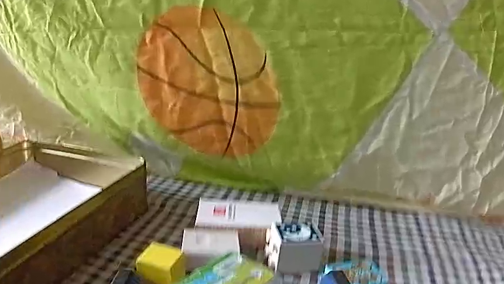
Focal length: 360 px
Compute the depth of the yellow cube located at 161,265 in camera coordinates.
243 millimetres
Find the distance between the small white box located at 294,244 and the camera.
277 millimetres
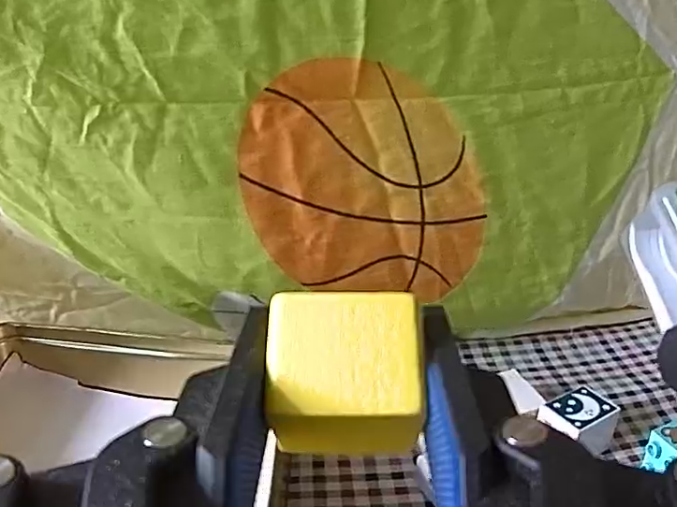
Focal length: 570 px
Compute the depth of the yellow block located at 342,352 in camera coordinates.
98 millimetres
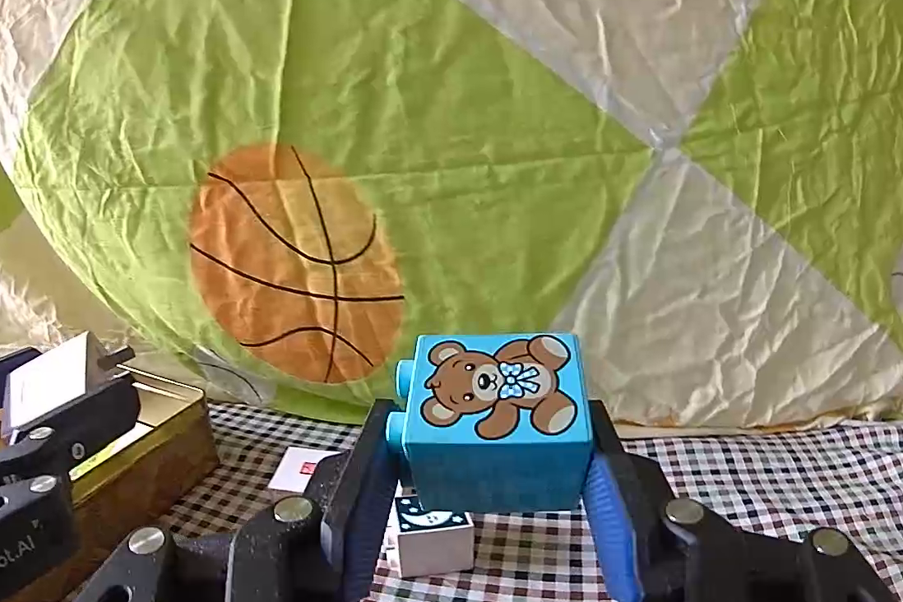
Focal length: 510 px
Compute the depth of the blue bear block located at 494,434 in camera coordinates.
95 millimetres
